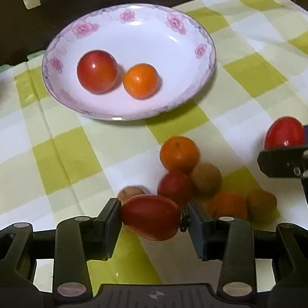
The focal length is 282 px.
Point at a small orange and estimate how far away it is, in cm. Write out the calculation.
Position in the image: (141, 80)
Endpoints: (125, 89), (158, 73)
Size in the image = sqrt((158 - 125)**2 + (89 - 73)**2) = 37 px
Physical size ~ 3.5 cm
Depth = focal length * physical size / size in the image = 282 * 3.5 / 37 = 26.7 cm
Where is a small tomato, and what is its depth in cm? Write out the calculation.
Position in the image: (175, 187)
Endpoints: (161, 178), (193, 196)
Size in the image = sqrt((193 - 161)**2 + (196 - 178)**2) = 37 px
Physical size ~ 2.9 cm
Depth = focal length * physical size / size in the image = 282 * 2.9 / 37 = 22.1 cm
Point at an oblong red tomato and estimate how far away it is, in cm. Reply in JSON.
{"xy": [151, 217], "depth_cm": 14.3}
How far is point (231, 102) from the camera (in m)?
0.28
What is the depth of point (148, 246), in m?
0.21
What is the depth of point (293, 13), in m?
0.35
